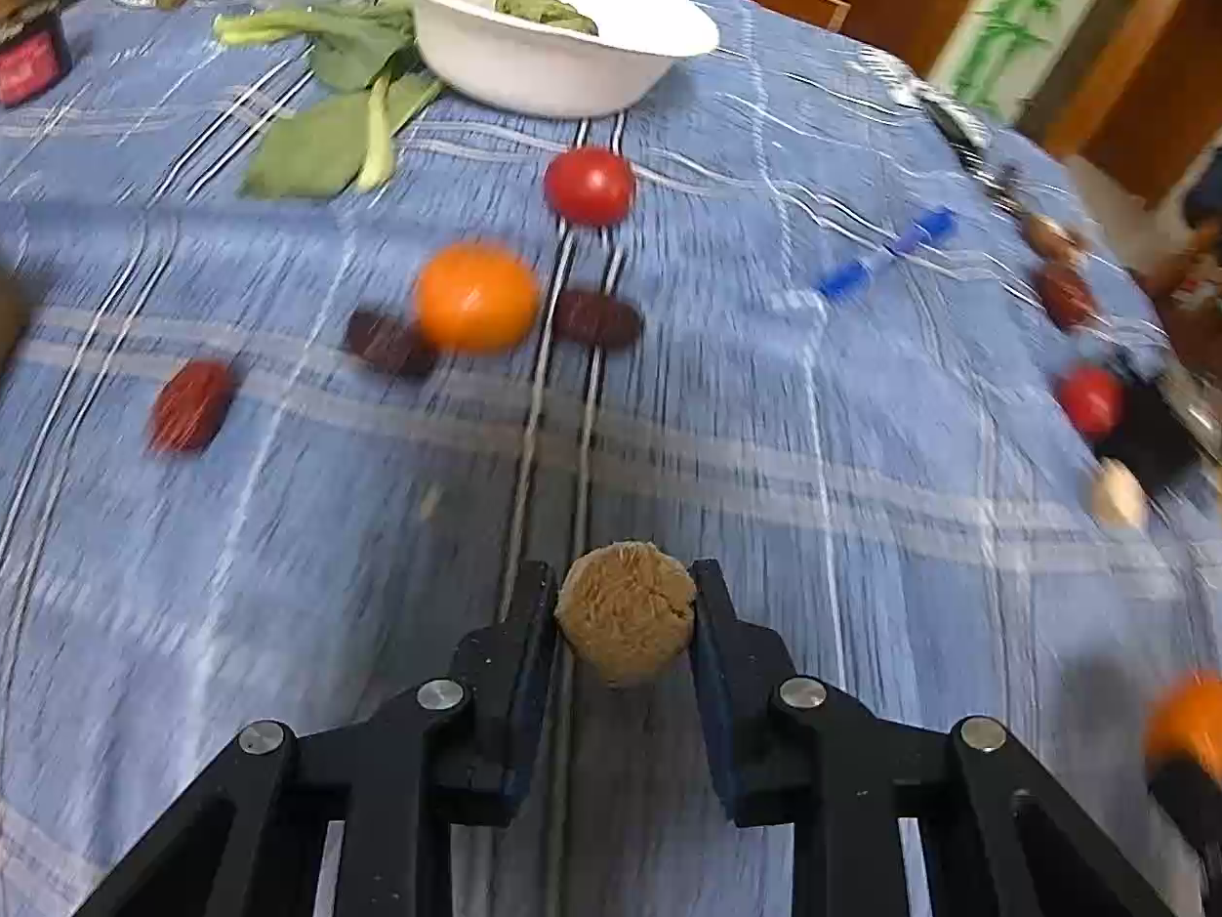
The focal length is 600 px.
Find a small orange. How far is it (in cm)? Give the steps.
Pixel: (474, 294)
Endpoints: (415, 296), (539, 296)
Span in pixels = 539 - 415 = 124 px
Physical span ~ 3.4 cm
Distance from the camera = focal length * physical span / span in pixels = 600 * 3.4 / 124 = 16.5 cm
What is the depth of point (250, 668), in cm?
11.1
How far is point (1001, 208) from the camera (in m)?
0.321
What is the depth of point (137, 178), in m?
0.168
